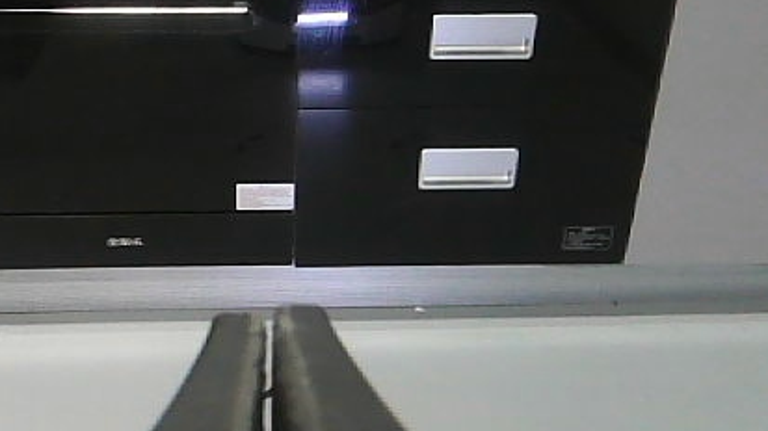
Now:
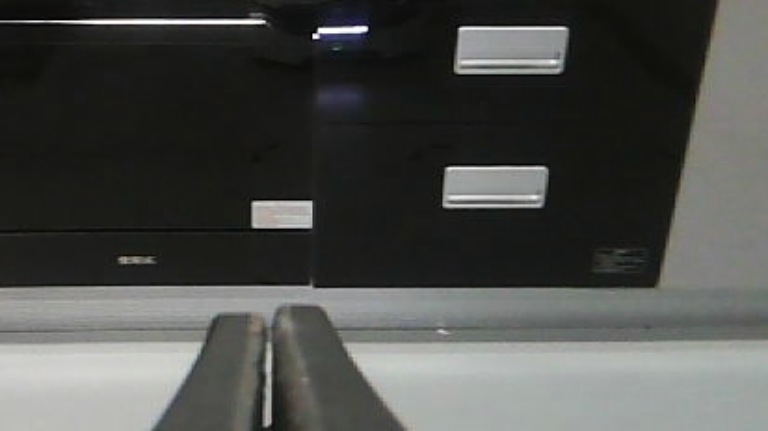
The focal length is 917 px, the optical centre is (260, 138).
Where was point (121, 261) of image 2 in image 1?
[111, 242]
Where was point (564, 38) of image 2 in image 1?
[533, 24]
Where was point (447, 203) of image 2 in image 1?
[422, 184]
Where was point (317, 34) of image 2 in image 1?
[298, 21]
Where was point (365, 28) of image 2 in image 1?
[345, 16]
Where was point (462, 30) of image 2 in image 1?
[436, 18]
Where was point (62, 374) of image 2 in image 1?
[55, 351]
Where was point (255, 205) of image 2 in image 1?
[240, 187]
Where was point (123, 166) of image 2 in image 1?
[113, 150]
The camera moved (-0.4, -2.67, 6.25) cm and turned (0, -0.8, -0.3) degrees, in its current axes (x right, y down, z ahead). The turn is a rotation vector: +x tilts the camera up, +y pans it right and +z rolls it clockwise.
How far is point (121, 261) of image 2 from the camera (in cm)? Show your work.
Match in image 1: (111, 242)
Lens distortion: small
Corrected for the turn = (111, 242) rotated by (0, 0.8, 0.3) degrees = (124, 241)
Disparity in y = 241 − 261 = -20 px
Pixels from centre = 241 − 138 = 103 px
Depth = (focal length × move down − pixels from centre × move ahead) ÷ disparity = (917 × (-2.67) − 103 × 6.25) ÷ (-20) = (-2448.39 − 643.75) ÷ (-20) = -3092.14 ÷ (-20) = 154.6 cm
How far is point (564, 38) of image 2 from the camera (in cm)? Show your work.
Match in image 1: (533, 24)
Lens distortion: small
Corrected for the turn = (533, 24) rotated by (0, 0.8, 0.3) degrees = (548, 25)
Disparity in x = 548 − 564 = -16 px
Pixels from centre = 548 − 260 = 288 px
Depth = (focal length × move right − pixels from centre × move ahead) ÷ disparity = (917 × (-0.4) − 288 × 6.25) ÷ (-16) = (-366.8 − 1800) ÷ (-16) = -2166.8 ÷ (-16) = 135.4 cm
